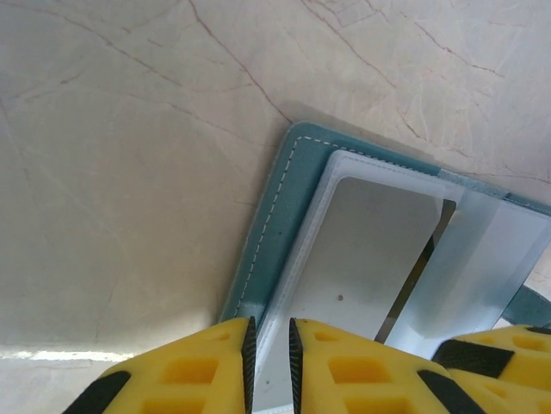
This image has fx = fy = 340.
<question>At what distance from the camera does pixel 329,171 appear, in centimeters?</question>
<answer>About 9.0 centimeters.</answer>
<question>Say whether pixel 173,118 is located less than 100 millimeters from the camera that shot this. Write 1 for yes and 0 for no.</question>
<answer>1</answer>
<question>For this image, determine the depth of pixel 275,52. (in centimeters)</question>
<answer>About 7.4 centimeters.</answer>
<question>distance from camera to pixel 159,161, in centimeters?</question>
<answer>About 7.4 centimeters.</answer>
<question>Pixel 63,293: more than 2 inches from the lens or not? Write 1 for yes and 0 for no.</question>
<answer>1</answer>
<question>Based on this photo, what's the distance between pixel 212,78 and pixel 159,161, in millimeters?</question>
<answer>About 21 millimeters.</answer>
